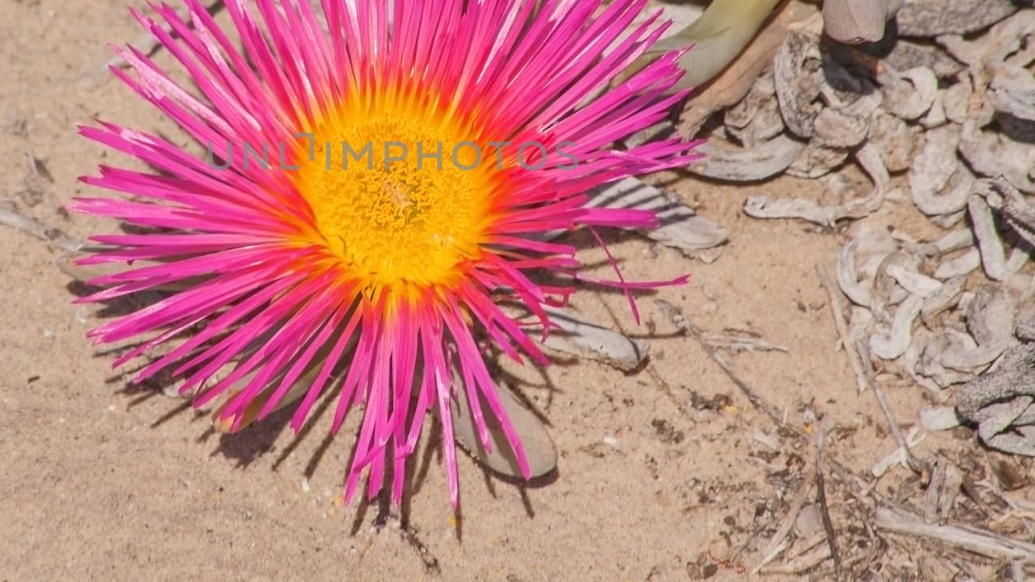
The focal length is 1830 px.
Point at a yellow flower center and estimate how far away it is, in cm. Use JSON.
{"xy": [396, 192], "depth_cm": 29.1}
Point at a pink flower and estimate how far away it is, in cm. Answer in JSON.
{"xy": [370, 164], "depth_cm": 29.8}
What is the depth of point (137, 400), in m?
0.292
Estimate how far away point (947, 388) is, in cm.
29.6
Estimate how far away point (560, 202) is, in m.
0.270
